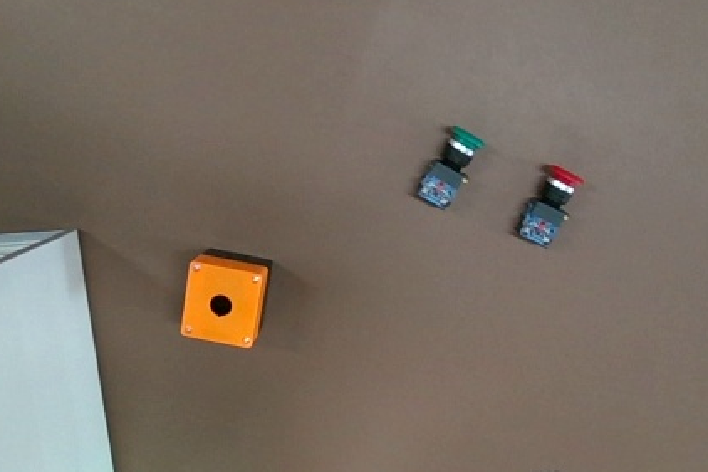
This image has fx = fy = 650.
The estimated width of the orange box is 77 millimeters.
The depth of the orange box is 637 millimeters.
